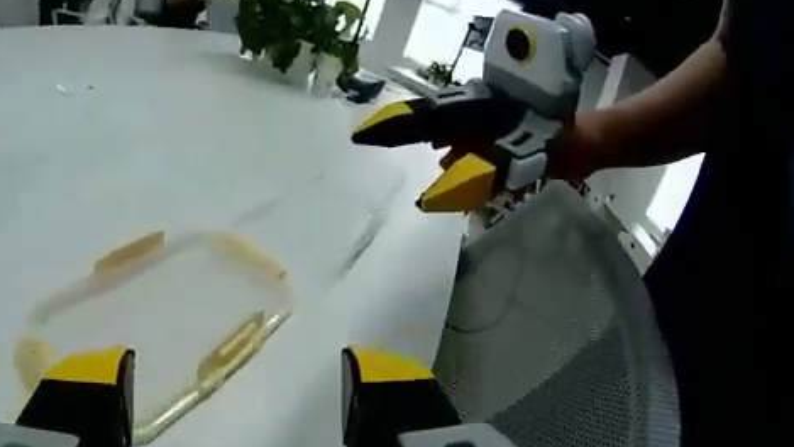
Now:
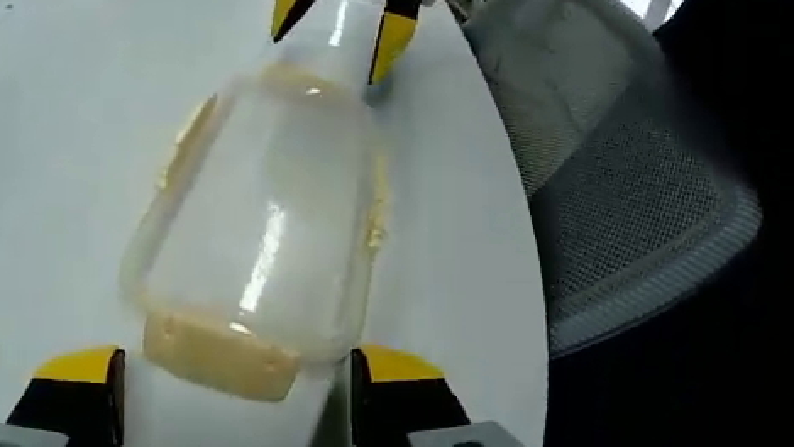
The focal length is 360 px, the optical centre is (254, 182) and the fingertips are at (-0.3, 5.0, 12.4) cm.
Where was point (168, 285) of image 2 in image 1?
[56, 337]
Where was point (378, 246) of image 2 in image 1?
[197, 398]
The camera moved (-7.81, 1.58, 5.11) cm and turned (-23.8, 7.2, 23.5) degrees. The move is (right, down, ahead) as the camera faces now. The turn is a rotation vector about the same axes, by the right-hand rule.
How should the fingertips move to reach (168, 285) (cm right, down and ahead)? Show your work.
In image 1: (56, 337)
Lens distortion: too large to triangulate
Depth by eye ~ 15.5 cm
Right of the camera ~ -3.9 cm
Down from the camera ~ 4.7 cm
From the fingertips = (right, down, depth) - fingertips = (-3.9, 4.7, 15.5) - (-0.3, 5.0, 12.4) = (-3.6, -0.3, 3.1) cm
Between the fingers? no
